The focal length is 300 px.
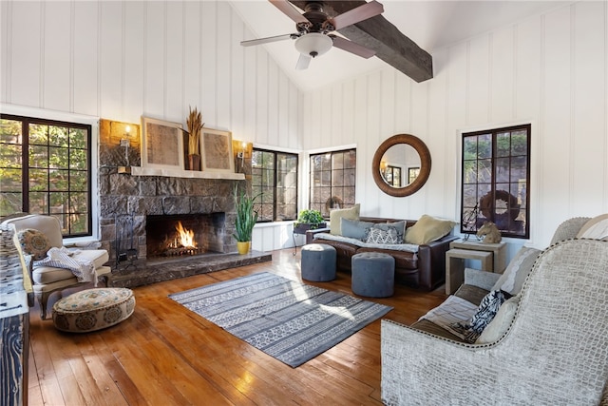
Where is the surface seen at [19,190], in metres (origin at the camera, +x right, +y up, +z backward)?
(-3.66, 0.16, -3.81)

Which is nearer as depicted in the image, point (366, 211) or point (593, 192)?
point (593, 192)

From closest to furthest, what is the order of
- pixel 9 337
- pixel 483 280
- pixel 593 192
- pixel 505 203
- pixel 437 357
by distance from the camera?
pixel 9 337, pixel 437 357, pixel 483 280, pixel 593 192, pixel 505 203

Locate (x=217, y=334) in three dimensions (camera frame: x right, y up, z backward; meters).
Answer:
(-0.78, -1.17, -2.64)

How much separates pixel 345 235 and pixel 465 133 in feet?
8.17

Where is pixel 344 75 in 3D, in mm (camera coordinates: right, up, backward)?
(820, 2584, -6000)

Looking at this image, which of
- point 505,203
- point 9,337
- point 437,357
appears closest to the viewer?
point 9,337

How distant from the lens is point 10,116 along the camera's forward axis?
3.71m

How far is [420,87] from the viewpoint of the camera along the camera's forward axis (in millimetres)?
5031

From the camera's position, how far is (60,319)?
256cm

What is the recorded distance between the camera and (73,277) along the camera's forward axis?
3.18 m

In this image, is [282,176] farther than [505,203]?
Yes

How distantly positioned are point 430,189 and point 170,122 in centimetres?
446

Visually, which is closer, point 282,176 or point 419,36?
point 419,36

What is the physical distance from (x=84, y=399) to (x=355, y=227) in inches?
156

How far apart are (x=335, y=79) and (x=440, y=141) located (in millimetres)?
2603

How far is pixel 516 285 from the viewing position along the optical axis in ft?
6.75

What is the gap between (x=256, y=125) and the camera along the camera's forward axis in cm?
602

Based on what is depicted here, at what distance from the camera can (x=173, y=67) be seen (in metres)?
4.89

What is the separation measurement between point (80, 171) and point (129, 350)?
312cm

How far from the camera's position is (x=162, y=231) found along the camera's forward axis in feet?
17.3

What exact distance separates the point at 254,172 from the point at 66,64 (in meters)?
3.30

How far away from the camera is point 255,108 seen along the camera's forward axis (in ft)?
19.7
